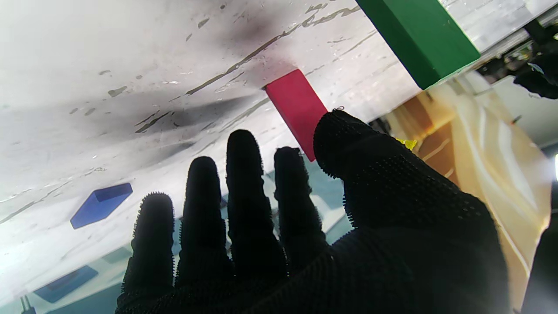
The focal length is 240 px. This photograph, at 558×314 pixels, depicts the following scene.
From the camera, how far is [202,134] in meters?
0.123

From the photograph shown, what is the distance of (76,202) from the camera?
121mm

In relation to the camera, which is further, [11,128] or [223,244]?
[223,244]

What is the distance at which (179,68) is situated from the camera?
0.226 feet

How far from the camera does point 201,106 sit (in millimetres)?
96

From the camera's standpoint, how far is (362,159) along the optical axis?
0.070 metres

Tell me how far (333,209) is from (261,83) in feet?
2.423

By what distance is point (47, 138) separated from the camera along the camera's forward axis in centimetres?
6.6

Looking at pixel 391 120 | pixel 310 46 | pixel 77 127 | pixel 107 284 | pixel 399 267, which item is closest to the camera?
pixel 399 267

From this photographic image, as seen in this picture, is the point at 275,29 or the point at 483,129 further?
the point at 483,129

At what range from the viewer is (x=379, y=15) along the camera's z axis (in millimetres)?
66

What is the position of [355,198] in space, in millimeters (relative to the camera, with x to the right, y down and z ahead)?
(24, 12, 67)

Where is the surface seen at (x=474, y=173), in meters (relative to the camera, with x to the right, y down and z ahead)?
(1.198, 0.100, 1.380)

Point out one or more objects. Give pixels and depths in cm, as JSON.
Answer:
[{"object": "blue domino", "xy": [101, 205], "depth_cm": 12.8}, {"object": "green domino", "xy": [418, 39], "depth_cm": 6.3}, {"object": "pink domino", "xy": [296, 109], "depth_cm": 11.2}]

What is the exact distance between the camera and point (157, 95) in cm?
7.5

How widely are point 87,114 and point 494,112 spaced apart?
269.4cm

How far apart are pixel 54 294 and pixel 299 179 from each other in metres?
0.574

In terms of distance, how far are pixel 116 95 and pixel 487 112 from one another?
2570 millimetres
